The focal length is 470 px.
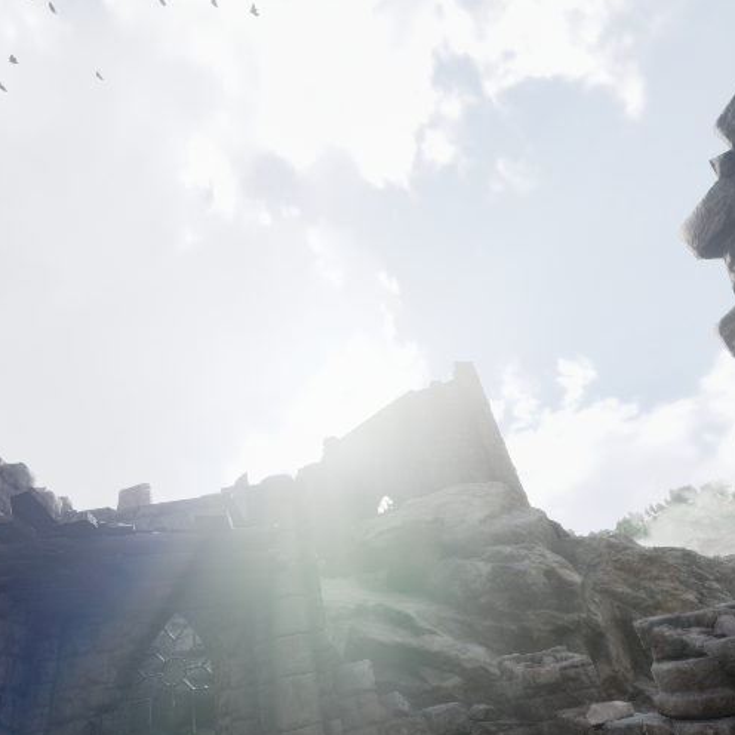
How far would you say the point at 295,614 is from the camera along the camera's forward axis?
27.7ft

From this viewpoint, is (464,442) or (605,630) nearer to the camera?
(605,630)

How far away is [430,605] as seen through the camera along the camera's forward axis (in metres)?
14.1

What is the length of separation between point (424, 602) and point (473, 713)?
564 cm

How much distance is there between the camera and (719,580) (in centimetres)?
2097

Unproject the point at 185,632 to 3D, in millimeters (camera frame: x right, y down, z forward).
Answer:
(-4669, 6769, 11736)

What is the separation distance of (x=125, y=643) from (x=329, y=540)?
15.0 m

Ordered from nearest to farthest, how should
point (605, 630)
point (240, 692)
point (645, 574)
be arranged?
point (240, 692)
point (605, 630)
point (645, 574)

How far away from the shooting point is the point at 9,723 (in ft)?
22.5

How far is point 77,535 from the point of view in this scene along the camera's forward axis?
5555 mm

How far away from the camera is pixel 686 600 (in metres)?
15.3

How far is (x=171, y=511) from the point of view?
9.72 meters

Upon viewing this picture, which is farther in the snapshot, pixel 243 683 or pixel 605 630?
pixel 605 630

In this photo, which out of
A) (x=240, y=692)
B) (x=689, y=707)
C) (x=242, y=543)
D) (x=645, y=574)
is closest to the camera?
(x=689, y=707)

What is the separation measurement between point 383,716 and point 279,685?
1.92 m

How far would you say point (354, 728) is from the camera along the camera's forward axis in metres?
8.02

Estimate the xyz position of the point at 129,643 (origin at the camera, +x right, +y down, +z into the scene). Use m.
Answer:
(-4.33, 5.01, 8.25)

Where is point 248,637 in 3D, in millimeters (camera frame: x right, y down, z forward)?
(-2232, 5011, 8568)

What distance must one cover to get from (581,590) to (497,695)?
14.3ft

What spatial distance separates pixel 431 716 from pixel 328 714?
72.3 inches

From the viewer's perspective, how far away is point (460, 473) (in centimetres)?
2657

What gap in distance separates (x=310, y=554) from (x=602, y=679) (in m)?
9.26

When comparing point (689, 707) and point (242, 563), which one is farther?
point (242, 563)
